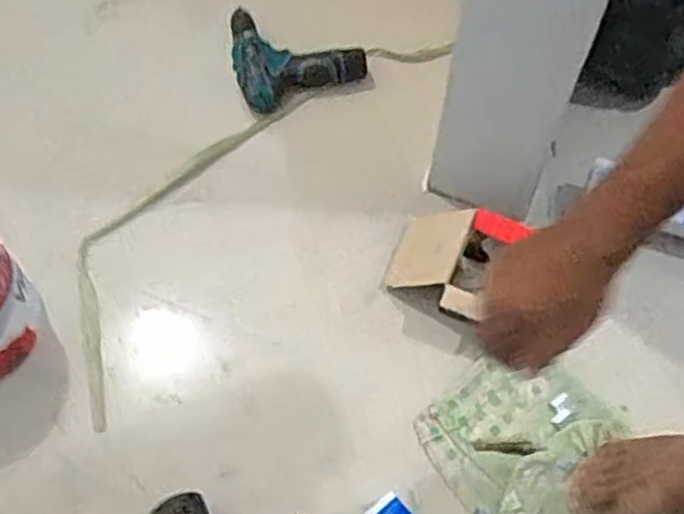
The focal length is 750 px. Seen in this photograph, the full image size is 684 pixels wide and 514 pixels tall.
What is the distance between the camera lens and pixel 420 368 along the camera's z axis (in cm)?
92.9

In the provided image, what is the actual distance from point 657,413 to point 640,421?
0.081 ft

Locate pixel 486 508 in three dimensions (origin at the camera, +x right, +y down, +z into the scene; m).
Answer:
(0.161, 0.278, 0.837)

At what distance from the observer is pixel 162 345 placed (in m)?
0.94

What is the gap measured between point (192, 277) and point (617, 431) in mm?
559

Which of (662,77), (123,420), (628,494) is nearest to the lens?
(628,494)

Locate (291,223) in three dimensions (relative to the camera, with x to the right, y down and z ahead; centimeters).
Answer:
(-7.0, -4.7, 105.4)

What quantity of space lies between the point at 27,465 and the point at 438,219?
564 millimetres

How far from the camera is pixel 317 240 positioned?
1.04 metres

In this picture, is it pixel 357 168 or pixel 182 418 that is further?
pixel 357 168

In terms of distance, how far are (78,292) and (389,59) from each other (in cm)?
57.0

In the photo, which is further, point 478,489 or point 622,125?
point 622,125

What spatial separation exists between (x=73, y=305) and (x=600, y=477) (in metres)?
0.66

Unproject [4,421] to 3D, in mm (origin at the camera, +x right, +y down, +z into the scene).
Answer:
(-385, 187, 881)

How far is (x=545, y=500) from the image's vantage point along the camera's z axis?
83.8 cm

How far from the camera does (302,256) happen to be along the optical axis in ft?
3.36

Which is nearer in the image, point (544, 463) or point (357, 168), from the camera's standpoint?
point (544, 463)

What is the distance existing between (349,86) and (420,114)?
11.6cm

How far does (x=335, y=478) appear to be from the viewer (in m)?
0.86

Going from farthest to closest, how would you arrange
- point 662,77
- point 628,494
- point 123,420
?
point 662,77 → point 123,420 → point 628,494

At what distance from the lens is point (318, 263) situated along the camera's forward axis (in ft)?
3.34

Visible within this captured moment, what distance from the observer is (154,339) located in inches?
37.11

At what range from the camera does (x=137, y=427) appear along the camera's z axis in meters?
0.89
